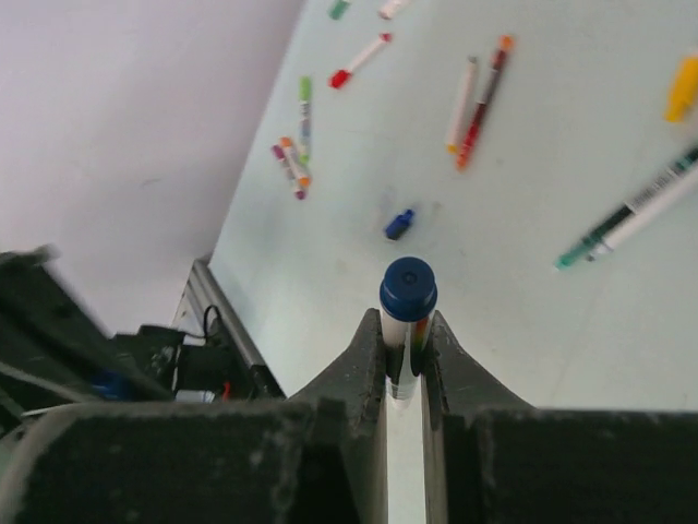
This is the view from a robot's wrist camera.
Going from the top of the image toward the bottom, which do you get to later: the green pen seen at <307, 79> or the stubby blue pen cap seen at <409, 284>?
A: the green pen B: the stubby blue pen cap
B: the stubby blue pen cap
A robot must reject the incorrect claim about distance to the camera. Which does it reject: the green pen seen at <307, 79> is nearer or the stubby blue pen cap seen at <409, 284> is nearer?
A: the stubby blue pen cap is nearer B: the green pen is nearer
B: the green pen is nearer
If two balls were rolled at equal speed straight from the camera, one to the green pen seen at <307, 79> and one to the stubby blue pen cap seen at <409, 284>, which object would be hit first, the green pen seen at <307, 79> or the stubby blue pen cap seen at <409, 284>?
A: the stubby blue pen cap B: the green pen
A: the stubby blue pen cap
